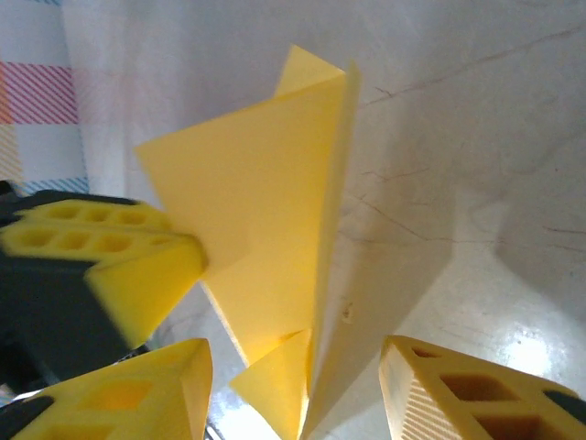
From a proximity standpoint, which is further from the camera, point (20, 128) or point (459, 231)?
point (20, 128)

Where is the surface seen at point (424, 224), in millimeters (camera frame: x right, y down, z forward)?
(46, 1, 123)

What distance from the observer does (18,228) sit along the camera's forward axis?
0.395 ft

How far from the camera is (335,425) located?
17.9cm

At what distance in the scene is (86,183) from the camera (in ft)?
1.982

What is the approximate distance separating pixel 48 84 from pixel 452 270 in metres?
0.644

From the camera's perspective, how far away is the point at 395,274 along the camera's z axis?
0.136 metres

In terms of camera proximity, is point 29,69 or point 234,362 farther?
point 29,69

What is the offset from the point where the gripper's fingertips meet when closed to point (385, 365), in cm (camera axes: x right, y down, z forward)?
(2.2, 0.1, -0.4)

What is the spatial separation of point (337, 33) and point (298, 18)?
0.025 m

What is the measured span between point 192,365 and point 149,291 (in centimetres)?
4.9

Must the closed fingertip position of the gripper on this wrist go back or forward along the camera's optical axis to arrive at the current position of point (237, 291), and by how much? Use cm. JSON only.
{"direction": "forward", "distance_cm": 5.0}

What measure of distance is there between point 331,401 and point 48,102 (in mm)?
607

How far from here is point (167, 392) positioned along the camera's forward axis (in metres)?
0.065

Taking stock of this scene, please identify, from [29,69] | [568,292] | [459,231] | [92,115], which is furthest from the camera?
[29,69]

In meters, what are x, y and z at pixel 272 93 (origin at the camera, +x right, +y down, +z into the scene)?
(-0.008, -0.062, 0.173)

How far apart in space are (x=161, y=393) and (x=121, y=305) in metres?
0.058

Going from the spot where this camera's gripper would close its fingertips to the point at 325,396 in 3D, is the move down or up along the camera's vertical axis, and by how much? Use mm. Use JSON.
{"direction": "down", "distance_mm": 54}

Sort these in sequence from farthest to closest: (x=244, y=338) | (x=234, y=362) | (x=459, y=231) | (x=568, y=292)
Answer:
(x=234, y=362), (x=244, y=338), (x=459, y=231), (x=568, y=292)

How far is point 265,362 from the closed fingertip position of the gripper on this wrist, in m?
0.068

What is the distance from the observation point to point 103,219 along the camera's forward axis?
0.140 m

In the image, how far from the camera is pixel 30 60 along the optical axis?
529mm

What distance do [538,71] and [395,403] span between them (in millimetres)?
90

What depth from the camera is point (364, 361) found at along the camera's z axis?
15.6cm

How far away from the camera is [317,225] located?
0.437 ft

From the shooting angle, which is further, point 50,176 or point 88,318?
point 50,176

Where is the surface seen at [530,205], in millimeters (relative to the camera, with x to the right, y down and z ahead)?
(66, -4, 97)
